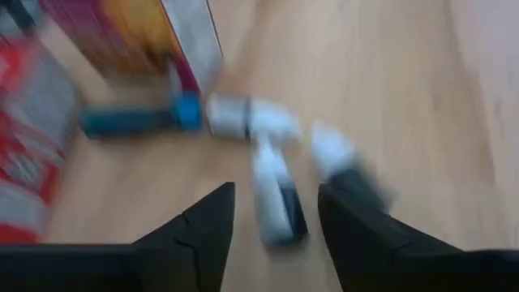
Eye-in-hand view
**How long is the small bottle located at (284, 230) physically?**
5.1 centimeters

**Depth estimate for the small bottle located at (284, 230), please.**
10.0 centimeters

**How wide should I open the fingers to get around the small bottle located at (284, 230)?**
1.8 centimeters

